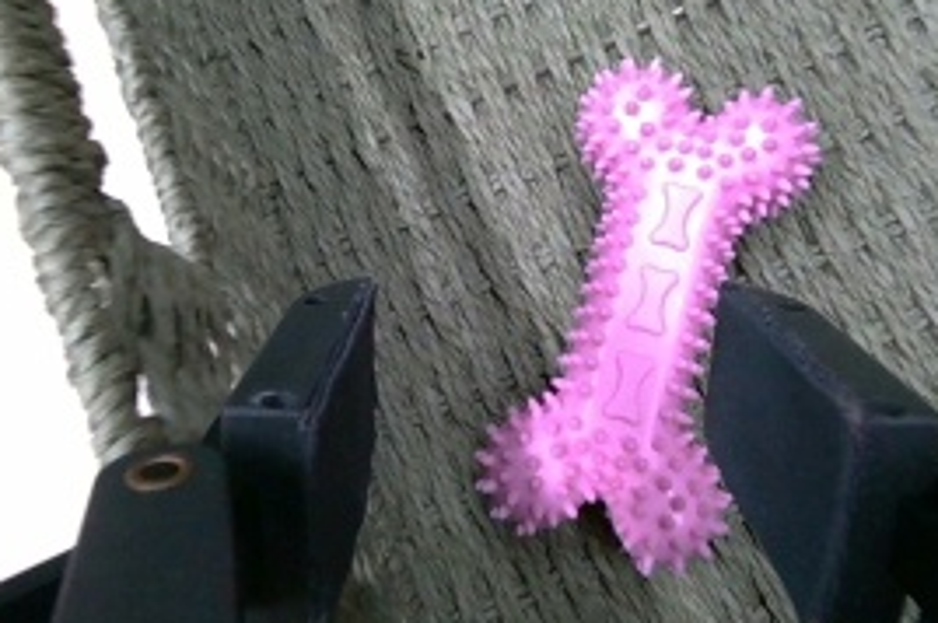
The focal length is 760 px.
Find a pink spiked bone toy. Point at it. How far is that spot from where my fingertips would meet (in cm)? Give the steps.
Where the fingertips would meet: pixel (528, 324), depth ≈ 11.2 cm
Pink spiked bone toy: pixel (698, 173), depth ≈ 17.6 cm
Forward = object depth - fingertip depth = 17.6 - 11.2 = 6.4 cm
Right of the fingertips ≈ 4.5 cm
Down from the fingertips ≈ -3.1 cm
Straight-line distance = sqrt(forward^2 + right^2 + down^2) = sqrt(6.4^2 + 4.5^2 + (-3.1)^2) = 8.4 cm
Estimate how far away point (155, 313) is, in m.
0.111
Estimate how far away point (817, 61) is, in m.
0.206
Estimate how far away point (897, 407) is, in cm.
7.0
